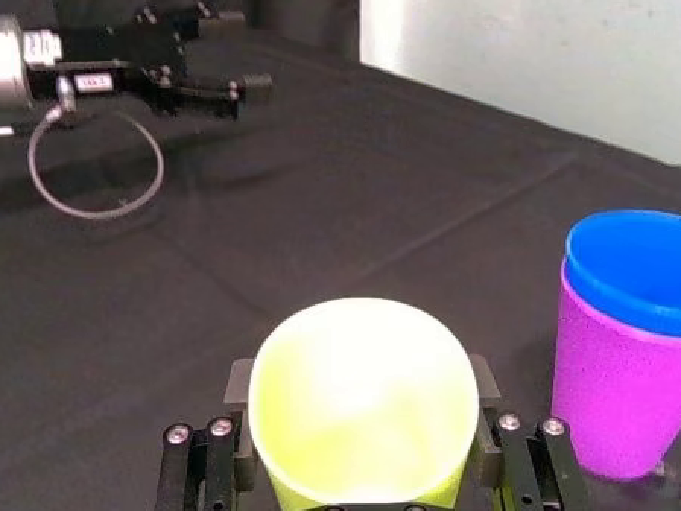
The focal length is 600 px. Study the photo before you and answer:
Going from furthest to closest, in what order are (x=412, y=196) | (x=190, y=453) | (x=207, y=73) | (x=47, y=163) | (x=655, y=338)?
(x=207, y=73) > (x=47, y=163) > (x=412, y=196) > (x=655, y=338) > (x=190, y=453)

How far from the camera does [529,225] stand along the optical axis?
406 mm

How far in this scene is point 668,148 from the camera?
2.431 feet

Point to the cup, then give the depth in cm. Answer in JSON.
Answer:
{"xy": [361, 415], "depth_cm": 19.3}

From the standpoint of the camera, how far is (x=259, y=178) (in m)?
0.470

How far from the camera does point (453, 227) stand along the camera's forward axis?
0.406m

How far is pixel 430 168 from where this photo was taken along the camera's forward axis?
0.480 metres

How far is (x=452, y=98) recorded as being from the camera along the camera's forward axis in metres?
0.611

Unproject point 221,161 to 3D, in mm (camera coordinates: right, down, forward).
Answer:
(-100, -78, 499)

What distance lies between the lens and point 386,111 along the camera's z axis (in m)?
0.584

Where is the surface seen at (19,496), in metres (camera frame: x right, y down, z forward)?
(-0.131, 0.099, 0.237)

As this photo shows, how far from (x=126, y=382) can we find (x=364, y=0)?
91.9cm

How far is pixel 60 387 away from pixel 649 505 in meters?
0.264

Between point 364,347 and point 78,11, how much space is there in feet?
2.405

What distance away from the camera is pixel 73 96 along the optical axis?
37.0 cm

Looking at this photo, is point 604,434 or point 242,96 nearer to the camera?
point 604,434

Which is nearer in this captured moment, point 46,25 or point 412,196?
point 412,196

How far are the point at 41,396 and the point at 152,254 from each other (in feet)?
0.406
